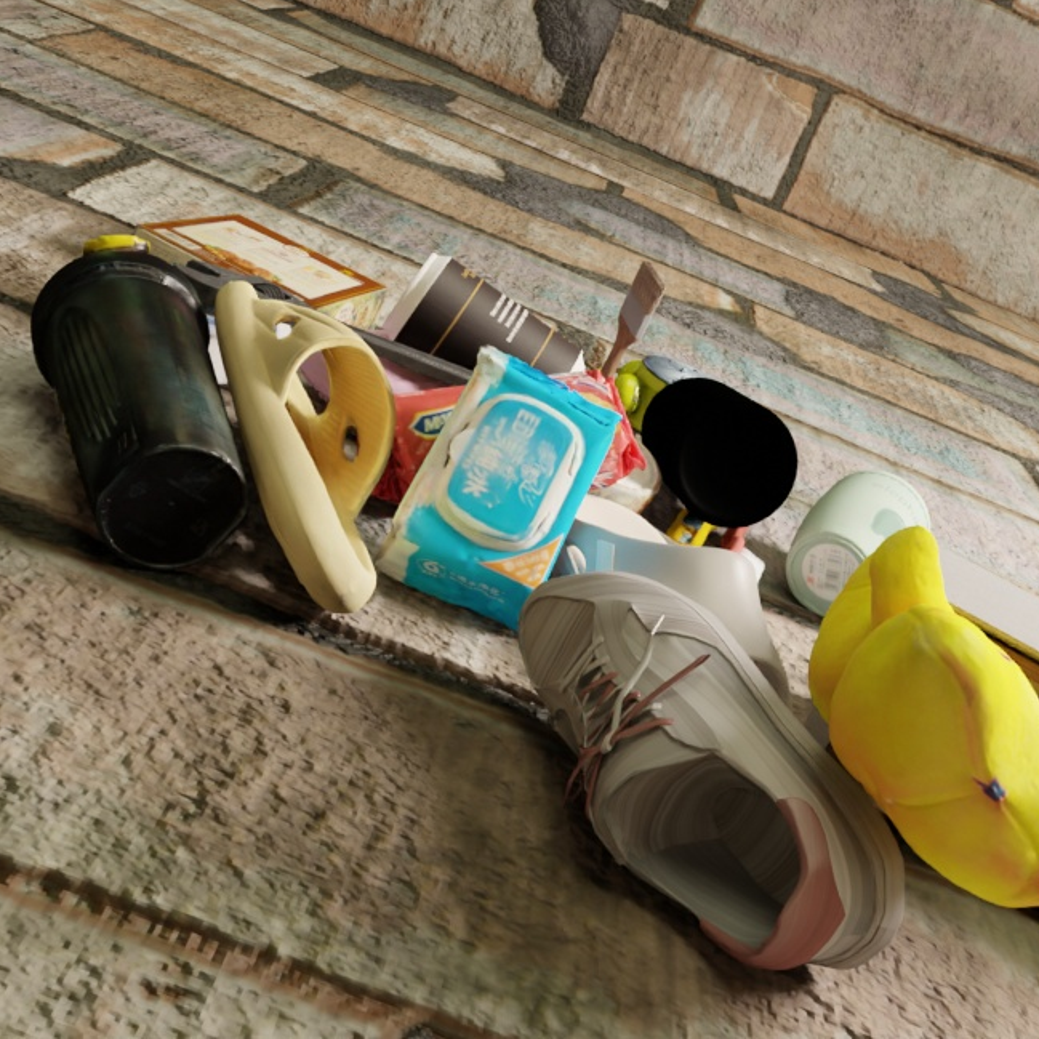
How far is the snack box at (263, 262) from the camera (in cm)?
109.9
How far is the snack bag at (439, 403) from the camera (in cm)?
89.3
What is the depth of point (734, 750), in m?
0.594
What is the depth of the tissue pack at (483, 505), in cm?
80.5
